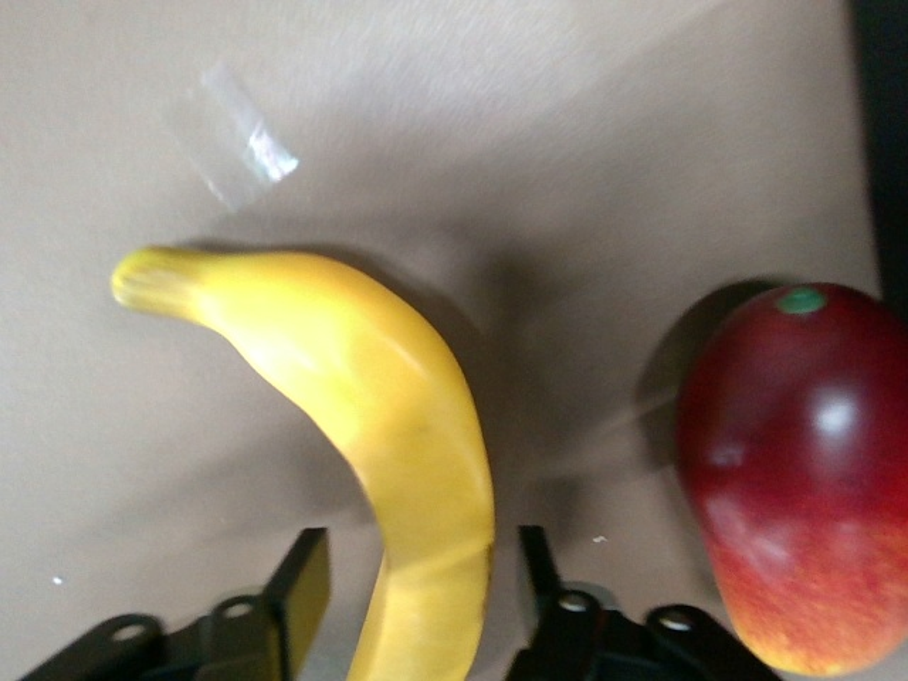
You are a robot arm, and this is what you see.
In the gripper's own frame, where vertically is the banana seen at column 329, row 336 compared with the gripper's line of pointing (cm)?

up 6.8 centimetres

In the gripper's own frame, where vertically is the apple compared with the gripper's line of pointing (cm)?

up 4.8 centimetres

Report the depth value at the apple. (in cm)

11.8 centimetres

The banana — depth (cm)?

12.7 centimetres

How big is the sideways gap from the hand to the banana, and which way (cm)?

left 1.9 centimetres

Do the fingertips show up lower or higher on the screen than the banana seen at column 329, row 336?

lower

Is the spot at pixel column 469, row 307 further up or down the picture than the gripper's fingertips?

up

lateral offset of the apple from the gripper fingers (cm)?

right 8.2 centimetres

